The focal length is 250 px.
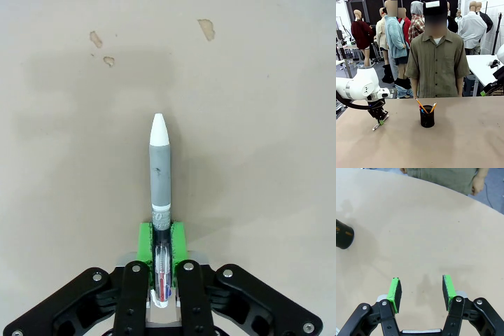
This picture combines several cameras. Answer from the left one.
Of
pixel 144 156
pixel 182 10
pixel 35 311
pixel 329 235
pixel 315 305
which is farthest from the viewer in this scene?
pixel 315 305

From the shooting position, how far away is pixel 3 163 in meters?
0.133

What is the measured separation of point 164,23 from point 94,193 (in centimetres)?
10.2

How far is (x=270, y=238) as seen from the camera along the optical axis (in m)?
0.164

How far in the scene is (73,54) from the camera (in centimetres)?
11.6

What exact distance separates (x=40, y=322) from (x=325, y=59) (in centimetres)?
19.3

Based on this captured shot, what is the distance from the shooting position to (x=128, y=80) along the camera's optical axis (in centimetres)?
12.4

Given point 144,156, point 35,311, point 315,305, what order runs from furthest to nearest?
point 315,305 → point 144,156 → point 35,311

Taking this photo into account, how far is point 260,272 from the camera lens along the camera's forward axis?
175 mm

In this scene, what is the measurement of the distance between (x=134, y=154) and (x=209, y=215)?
2.35 inches

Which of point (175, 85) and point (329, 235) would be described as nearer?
point (175, 85)

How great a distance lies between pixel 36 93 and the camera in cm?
12.2

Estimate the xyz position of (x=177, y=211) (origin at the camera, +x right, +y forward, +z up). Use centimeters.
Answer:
(0.6, 15.1, -2.6)

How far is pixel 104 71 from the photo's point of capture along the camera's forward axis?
12.1cm

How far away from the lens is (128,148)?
0.136 metres

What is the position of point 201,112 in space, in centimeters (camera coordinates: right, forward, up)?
(1.8, 13.2, 2.9)

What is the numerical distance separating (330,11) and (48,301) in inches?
8.39

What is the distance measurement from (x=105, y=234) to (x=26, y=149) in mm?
72

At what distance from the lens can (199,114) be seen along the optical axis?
13.2 cm

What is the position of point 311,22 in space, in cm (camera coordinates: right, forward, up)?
(8.6, 11.6, 8.5)

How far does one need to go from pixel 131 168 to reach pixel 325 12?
15.5cm

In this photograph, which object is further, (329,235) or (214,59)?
(329,235)
